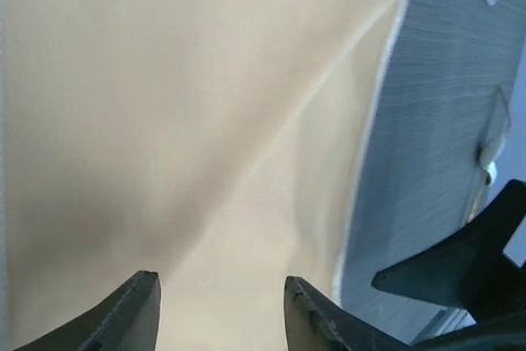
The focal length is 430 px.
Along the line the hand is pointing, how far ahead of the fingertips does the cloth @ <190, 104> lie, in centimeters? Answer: Around 6.3 cm
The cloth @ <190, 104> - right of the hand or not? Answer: No
